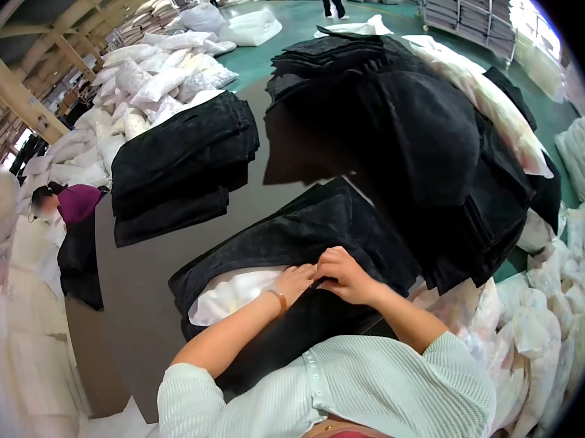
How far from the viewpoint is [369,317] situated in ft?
1.544

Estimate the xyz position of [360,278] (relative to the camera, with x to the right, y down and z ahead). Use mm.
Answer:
(116, 98, 357)

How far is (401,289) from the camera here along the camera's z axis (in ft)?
1.534

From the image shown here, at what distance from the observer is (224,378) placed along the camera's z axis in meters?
0.425

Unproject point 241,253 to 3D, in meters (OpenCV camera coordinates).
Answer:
(-0.108, 0.073, 0.462)

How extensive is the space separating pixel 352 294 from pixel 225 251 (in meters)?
0.287

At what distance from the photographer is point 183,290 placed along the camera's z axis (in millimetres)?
474

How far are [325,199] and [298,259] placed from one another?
17.1 cm

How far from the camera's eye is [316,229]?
0.479 metres

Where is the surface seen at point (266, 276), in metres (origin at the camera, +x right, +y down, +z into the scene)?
(-0.052, 0.118, 0.450)

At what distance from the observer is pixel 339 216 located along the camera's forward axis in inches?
19.58

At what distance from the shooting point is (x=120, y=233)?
2.431 ft

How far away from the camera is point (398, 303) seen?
13.13 inches

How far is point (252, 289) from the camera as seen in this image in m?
0.436

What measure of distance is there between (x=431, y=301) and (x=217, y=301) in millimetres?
1033
